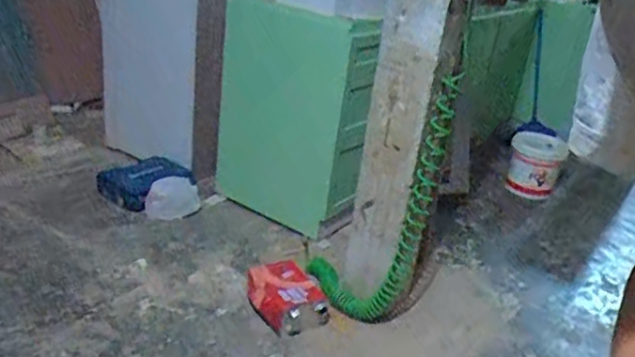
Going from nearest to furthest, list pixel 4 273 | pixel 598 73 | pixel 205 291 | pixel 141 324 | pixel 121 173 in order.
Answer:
pixel 598 73
pixel 141 324
pixel 205 291
pixel 4 273
pixel 121 173

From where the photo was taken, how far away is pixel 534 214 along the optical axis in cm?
259.8

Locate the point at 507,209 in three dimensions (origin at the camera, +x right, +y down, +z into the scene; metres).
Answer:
(0.866, 0.139, 2.682)

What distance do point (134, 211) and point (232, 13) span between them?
35.07 inches

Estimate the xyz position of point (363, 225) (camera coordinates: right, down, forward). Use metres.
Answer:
(0.143, 0.149, 1.854)

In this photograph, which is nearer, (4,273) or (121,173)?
(4,273)

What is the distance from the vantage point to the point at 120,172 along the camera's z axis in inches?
94.95

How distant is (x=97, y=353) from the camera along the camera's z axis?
165.0 cm

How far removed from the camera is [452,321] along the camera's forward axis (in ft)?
6.461

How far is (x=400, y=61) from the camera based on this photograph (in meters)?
1.569

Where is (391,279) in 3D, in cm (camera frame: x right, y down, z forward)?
(22.8, 31.3, 182.5)

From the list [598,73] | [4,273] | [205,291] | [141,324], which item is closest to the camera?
[598,73]

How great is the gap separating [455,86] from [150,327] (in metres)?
1.140

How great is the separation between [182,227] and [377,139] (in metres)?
0.952

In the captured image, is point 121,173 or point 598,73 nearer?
point 598,73

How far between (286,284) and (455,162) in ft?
4.213

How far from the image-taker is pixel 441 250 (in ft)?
7.693

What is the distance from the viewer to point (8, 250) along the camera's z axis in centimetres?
222.7

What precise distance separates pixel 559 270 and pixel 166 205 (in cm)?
158.0

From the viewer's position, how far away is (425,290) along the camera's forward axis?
2130 millimetres

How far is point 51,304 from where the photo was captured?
1850 millimetres

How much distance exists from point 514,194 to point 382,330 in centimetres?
121.0

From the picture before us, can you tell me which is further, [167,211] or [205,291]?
[167,211]
